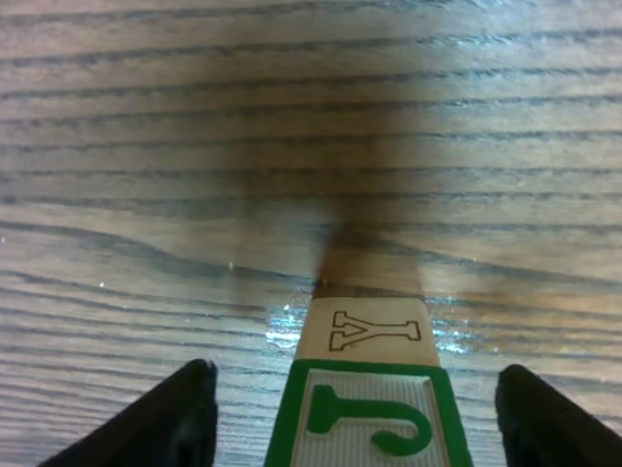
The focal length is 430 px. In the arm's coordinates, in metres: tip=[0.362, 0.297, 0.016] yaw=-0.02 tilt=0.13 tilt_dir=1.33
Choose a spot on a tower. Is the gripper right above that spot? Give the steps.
Tower: at (370, 334)
Spot straight below the gripper: (365, 335)
Offset right in the picture ≈ 0.001 m
Offset up in the picture ≈ 0.011 m
Picture right, in the arm's axes = (cos(yaw), sin(yaw)) = (cos(-0.02), sin(-0.02)) = (1.000, -0.020)
Picture up, in the arm's axes = (-sin(yaw), cos(yaw)) = (0.020, 1.000)
Move = offset right × picture right + offset up × picture up = 0.001 × (1.000, -0.020) + 0.011 × (0.020, 1.000) = (0.001, 0.011) m
Goal = tip + move = (0.362, 0.297) + (0.001, 0.011) = (0.363, 0.308) m
Length of the move = √(0.001² + 0.011²) = 0.011 m
Lined up (within 0.02 m)? 0.011 < 0.02, so yes
